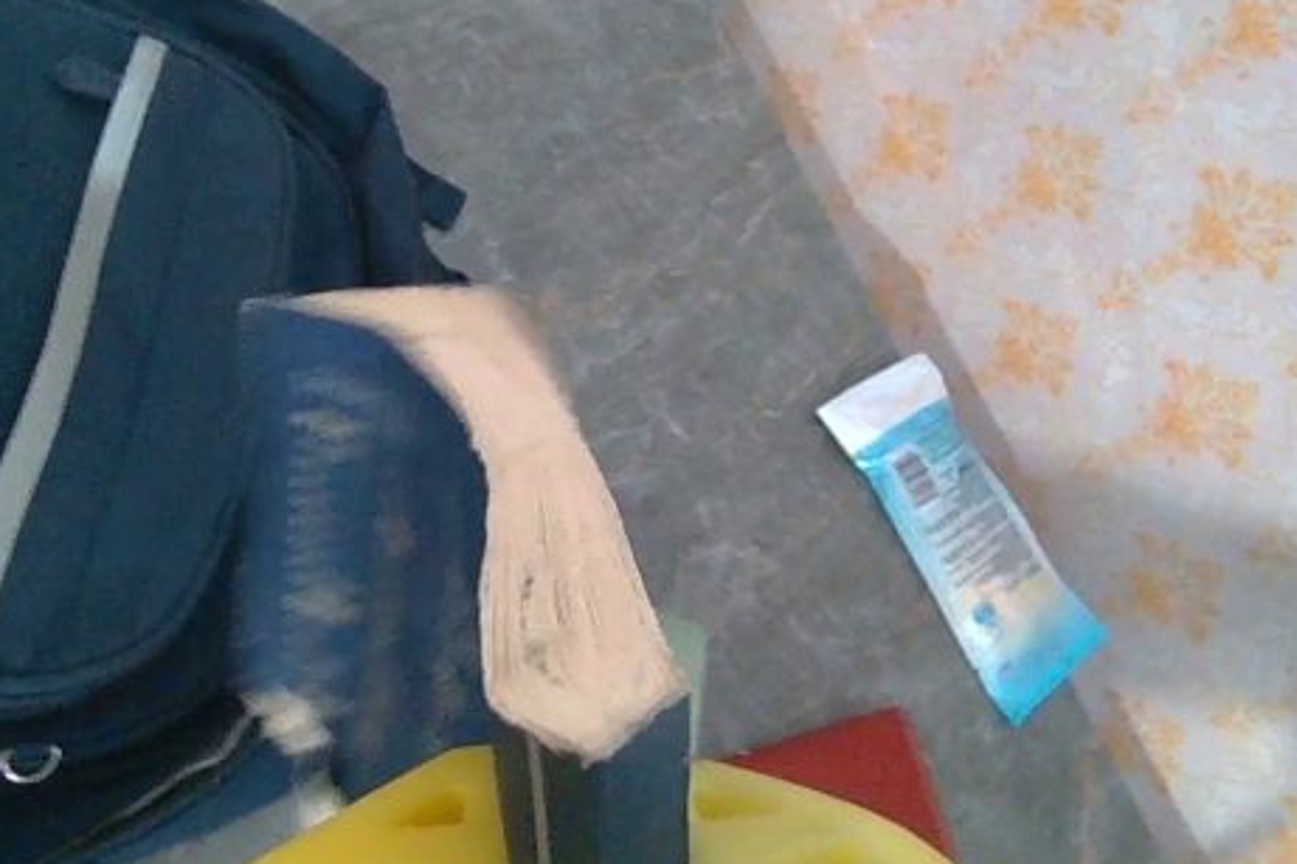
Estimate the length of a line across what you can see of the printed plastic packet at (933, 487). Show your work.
Physical size ≈ 17.7 cm
Endpoints: (864, 381), (1061, 683)
Apparent size = sqrt((1061 - 864)^2 + (683 - 381)^2) = 361 px
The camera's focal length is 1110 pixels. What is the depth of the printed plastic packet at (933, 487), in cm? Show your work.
Depth = focal length * physical size / apparent size = 1110 * 17.7 / 361 = 54.4 cm
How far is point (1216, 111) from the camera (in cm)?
51.1
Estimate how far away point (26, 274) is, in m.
0.328
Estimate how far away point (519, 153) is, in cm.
52.8
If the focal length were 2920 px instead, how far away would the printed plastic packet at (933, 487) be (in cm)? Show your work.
Depth = focal length * physical size / apparent size = 2920 * 17.7 / 361 = 143.2 cm
